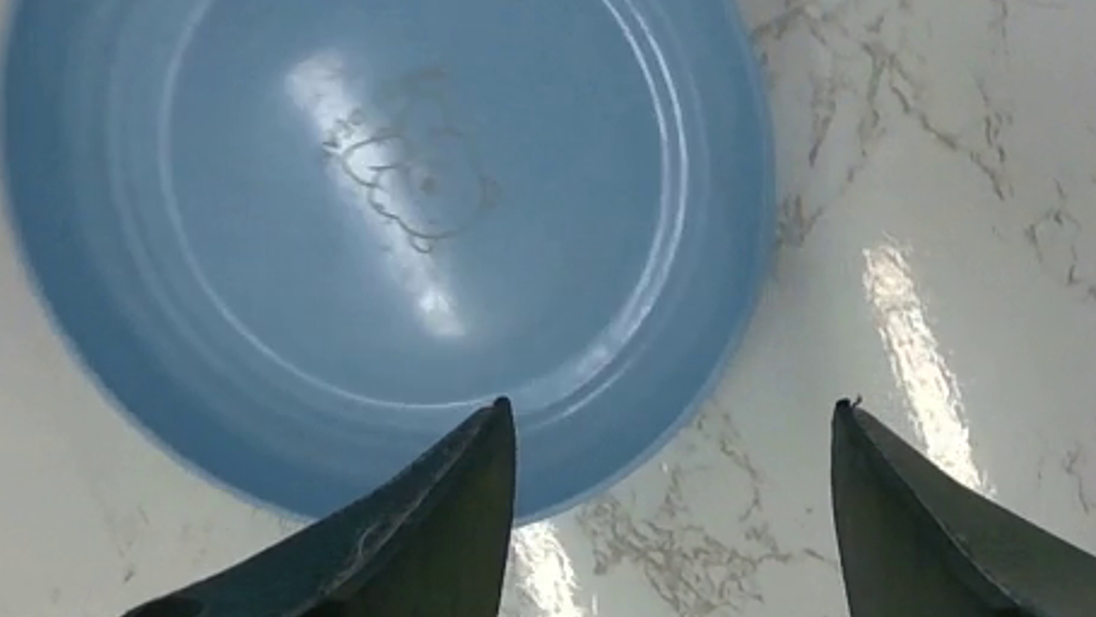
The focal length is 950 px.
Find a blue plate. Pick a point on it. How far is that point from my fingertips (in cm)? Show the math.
Where the fingertips would meet: pixel (672, 430), depth: about 14.9 cm
Blue plate: pixel (386, 116), depth: about 27.6 cm
Forward = object depth - fingertip depth = 27.6 - 14.9 = 12.7 cm
Right of the fingertips: about -8.6 cm
Down from the fingertips: about -7.4 cm
Distance = sqrt(forward^2 + right^2 + down^2) = sqrt(12.7^2 + (-8.6)^2 + (-7.4)^2) = 17.0 cm
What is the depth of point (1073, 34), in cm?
25.5
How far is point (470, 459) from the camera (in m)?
0.118
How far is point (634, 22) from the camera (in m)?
0.266
